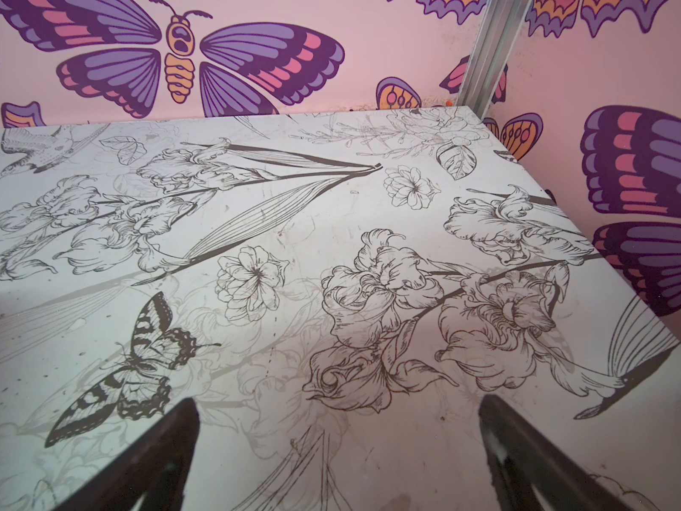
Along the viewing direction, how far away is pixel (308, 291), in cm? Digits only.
21.6
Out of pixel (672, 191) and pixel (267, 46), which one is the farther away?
pixel (267, 46)
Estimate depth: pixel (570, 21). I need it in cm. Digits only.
29.7
